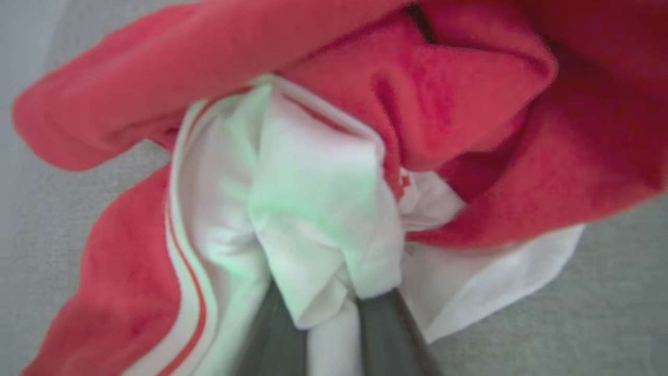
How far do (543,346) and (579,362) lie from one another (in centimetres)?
1.4

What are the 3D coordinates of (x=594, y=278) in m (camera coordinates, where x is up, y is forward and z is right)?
(-0.038, 0.094, 0.101)

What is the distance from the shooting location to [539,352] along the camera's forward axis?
0.297 ft

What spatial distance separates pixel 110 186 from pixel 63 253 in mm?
45

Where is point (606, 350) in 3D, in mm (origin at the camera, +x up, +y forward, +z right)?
(-64, 87, 102)

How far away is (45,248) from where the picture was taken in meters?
0.137

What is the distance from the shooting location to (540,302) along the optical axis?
0.094m

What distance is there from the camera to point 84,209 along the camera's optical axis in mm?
137

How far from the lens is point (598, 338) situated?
0.089 metres

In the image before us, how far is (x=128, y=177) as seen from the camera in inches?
5.32

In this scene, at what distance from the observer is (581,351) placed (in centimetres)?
8.8

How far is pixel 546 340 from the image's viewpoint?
0.091 m

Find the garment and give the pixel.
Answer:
(469, 130)
